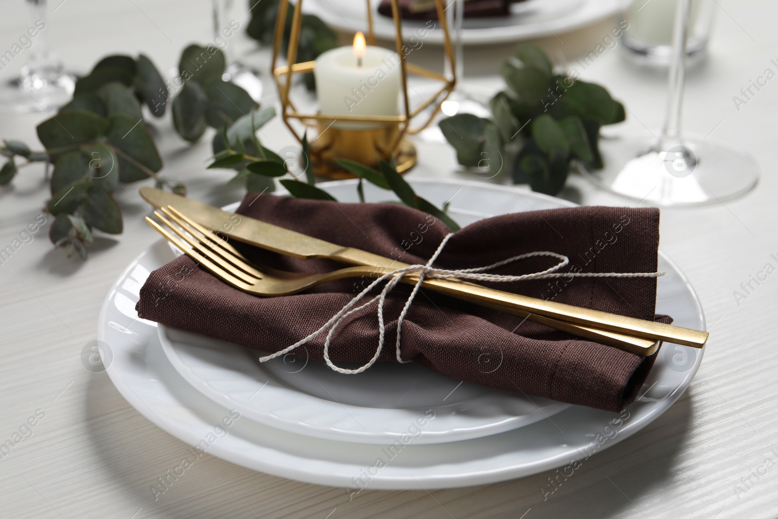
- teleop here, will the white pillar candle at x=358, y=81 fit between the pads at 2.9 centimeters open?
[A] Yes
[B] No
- B
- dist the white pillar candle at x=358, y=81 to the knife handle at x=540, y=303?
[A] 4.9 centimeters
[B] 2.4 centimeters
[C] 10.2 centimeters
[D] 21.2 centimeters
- D
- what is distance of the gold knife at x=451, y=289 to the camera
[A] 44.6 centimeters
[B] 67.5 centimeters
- A
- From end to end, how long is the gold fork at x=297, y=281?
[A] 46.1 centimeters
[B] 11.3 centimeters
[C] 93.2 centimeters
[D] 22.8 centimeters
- D
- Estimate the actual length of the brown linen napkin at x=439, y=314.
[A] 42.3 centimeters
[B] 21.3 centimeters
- B
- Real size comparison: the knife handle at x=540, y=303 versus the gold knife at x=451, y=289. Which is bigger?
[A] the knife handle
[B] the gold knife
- B
